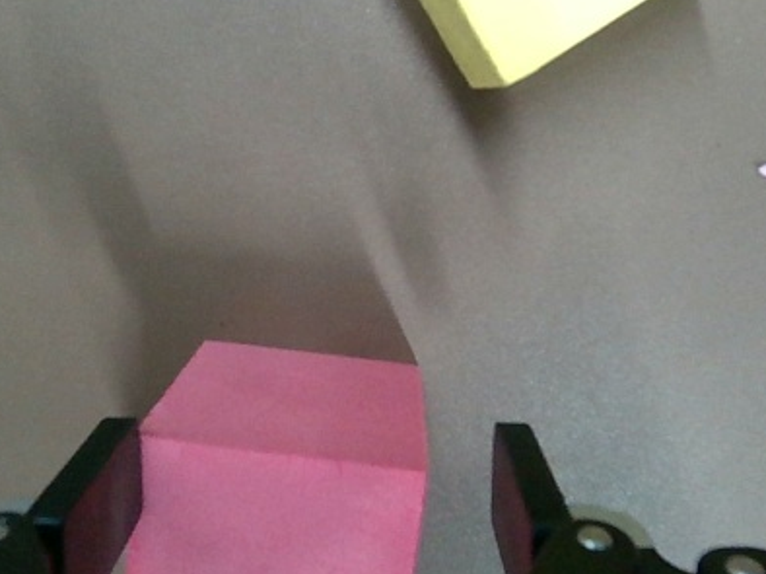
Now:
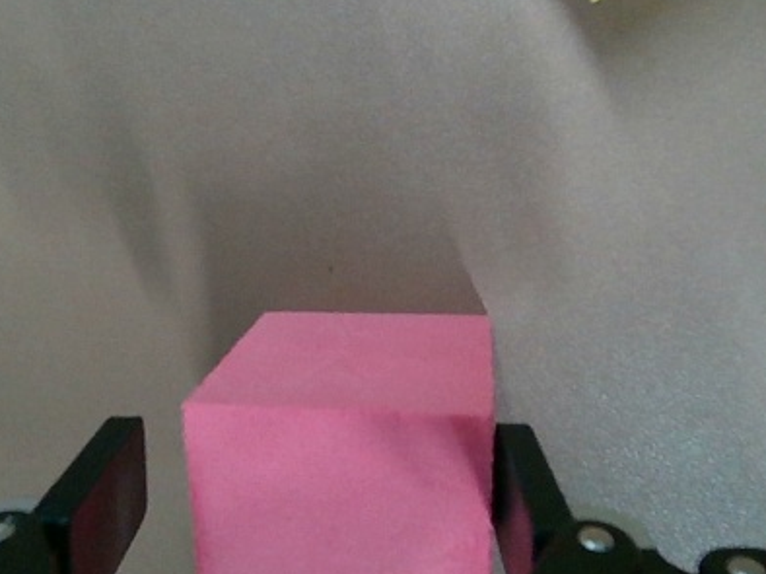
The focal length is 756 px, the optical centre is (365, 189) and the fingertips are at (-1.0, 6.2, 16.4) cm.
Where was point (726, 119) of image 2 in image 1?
[589, 197]
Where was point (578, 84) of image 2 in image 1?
[459, 159]
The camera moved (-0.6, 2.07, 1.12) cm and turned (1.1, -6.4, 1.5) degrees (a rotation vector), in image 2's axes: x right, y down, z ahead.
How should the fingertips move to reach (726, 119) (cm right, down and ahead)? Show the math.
Match in image 1: (589, 197)
Lens distortion: small
With the camera's turn undone = (589, 197) rotated by (-1.1, 6.4, -1.5) degrees = (685, 205)
Disparity in y = 205 - 119 = 86 px
Pixels from centre = 205 - 189 = 16 px
Depth = (focal length · move down - pixels from centre · move ahead) / disparity = (756 · 2.07 - 16 · 1.12) / 86 = (1564.92 - 17.92) / 86 = 1547 / 86 = 18.0 cm
Right of the camera = (x - centre x) · depth / focal length = (726 - 365) · 18.0 / 756 = 8.6 cm
Down from the camera = (y - centre y) · depth / focal length = (119 - 189) · 18.0 / 756 = -1.7 cm
Offset = (right, down, depth) - fingertips = (8.6, -1.7, 18.0) - (-1.0, 6.2, 16.4) = (9.6, -7.9, 1.6) cm
Between the fingers? no
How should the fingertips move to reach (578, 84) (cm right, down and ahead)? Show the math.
Match in image 1: (459, 159)
Lens distortion: small
With the camera's turn undone = (459, 159) rotated by (-1.1, 6.4, -1.5) degrees = (546, 169)
Disparity in y = 169 - 84 = 85 px
Pixels from centre = 169 - 189 = -20 px
Depth = (focal length · move down - pixels from centre · move ahead) / disparity = (756 · 2.07 - (-20) · 1.12) / 85 = (1564.92 - (-22.4)) / 85 = 1587.32 / 85 = 18.7 cm
Right of the camera = (x - centre x) · depth / focal length = (578 - 365) · 18.7 / 756 = 5.3 cm
Down from the camera = (y - centre y) · depth / focal length = (84 - 189) · 18.7 / 756 = -2.6 cm
Offset = (right, down, depth) - fingertips = (5.3, -2.6, 18.7) - (-1.0, 6.2, 16.4) = (6.3, -8.8, 2.3) cm
Between the fingers? no
